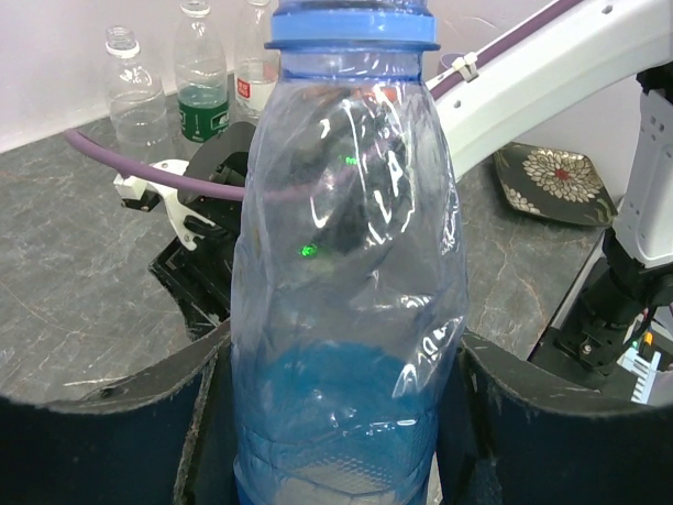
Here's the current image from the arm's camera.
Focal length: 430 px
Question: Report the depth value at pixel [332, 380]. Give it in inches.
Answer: Pixel [332, 380] sits about 3.2 in away.

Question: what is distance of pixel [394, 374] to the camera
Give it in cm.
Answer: Pixel [394, 374] sits about 8.2 cm away.

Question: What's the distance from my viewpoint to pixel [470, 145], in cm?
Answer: It's 28.5 cm away.

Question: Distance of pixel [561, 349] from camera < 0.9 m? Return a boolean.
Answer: True

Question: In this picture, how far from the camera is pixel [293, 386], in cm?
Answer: The camera is 8.3 cm from pixel [293, 386].

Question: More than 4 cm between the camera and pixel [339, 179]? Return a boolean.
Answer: True

